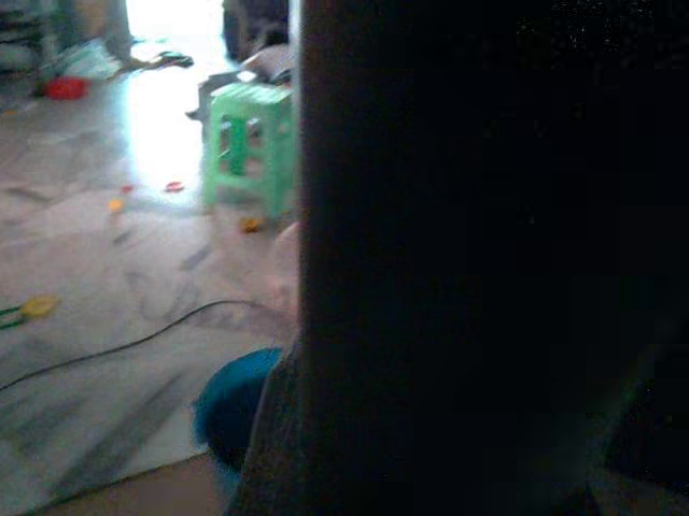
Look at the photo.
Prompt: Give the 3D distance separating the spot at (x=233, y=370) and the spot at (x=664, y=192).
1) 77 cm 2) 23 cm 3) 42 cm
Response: 1)

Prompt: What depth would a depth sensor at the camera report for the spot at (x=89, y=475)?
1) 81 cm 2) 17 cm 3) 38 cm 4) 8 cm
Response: 1)

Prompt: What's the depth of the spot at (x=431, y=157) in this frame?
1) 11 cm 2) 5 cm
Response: 2)

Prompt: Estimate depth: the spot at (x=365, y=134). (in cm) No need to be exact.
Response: 5 cm

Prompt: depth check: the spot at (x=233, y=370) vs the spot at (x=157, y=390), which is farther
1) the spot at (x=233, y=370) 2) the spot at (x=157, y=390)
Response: 2)

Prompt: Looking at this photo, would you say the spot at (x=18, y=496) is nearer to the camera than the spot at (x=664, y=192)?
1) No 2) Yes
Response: 1)

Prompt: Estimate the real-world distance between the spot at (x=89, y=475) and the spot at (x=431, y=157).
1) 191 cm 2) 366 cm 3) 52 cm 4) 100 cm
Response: 4)

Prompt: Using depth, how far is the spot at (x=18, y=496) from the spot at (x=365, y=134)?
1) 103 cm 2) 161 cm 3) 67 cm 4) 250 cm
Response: 1)

